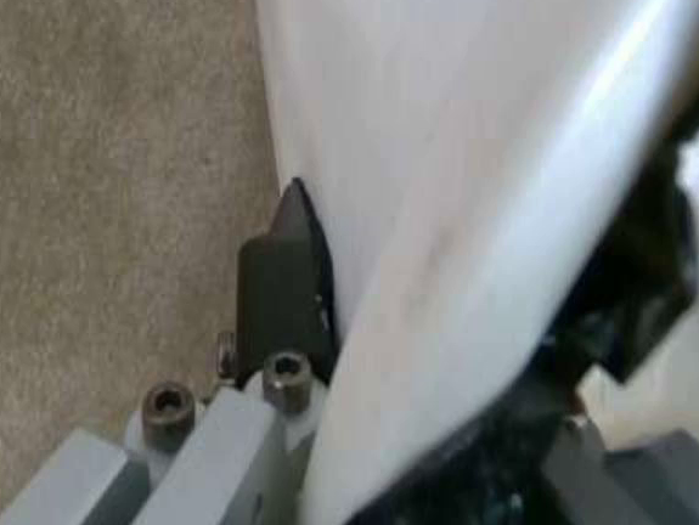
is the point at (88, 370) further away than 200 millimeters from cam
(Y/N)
Y.
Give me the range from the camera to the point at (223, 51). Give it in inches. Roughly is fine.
Roughly 14 inches.
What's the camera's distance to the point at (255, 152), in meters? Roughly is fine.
Roughly 0.38 meters.
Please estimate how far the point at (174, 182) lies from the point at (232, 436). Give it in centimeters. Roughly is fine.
Roughly 28 centimeters.
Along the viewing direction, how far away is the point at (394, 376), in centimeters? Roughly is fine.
Roughly 7 centimeters.
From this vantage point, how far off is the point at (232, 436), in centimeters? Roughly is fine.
Roughly 8 centimeters.
